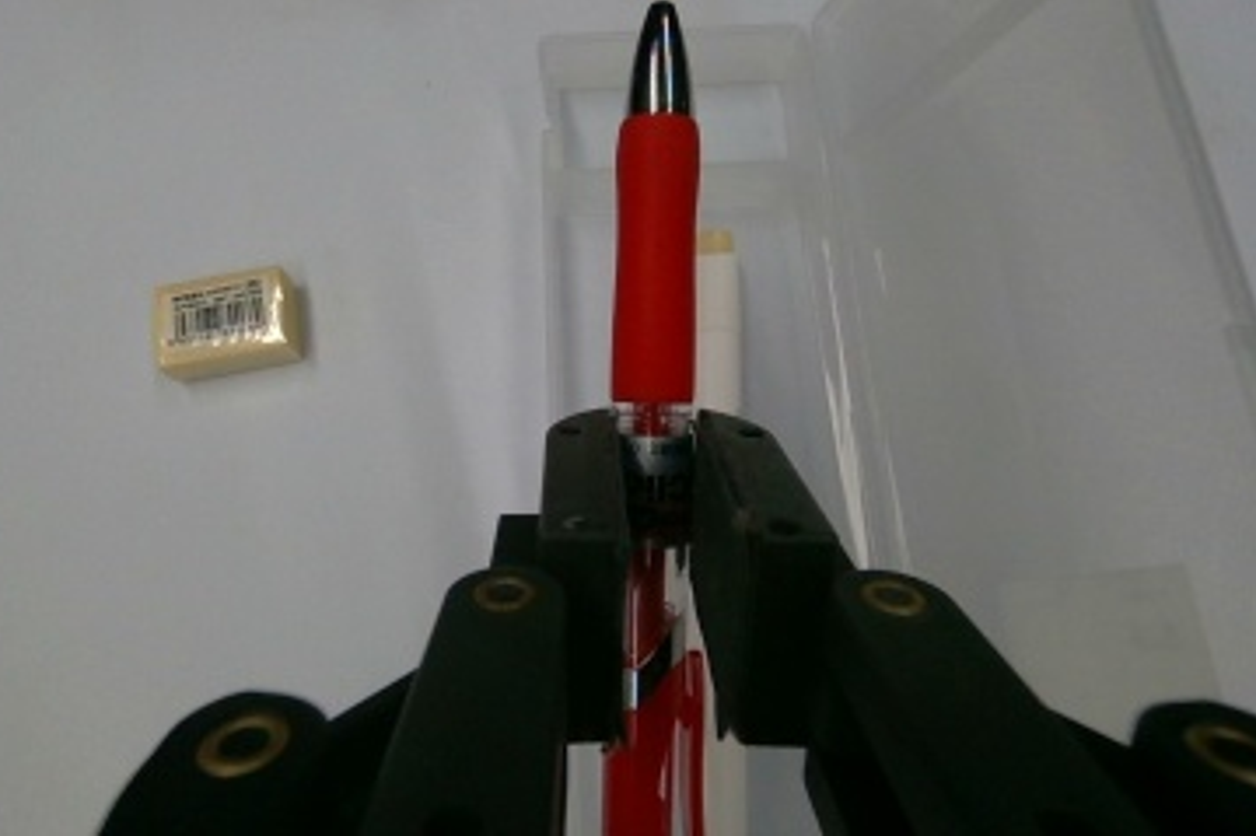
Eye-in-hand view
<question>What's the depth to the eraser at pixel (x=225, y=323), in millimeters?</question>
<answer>187</answer>
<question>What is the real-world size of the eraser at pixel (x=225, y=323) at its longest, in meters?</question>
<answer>0.036</answer>
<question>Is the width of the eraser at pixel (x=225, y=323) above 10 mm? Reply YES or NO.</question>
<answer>YES</answer>
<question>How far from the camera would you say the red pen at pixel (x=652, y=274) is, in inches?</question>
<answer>3.6</answer>
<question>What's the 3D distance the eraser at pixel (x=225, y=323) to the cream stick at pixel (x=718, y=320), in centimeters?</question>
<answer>12.4</answer>
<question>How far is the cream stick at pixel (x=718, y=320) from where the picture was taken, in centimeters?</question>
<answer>19.7</answer>
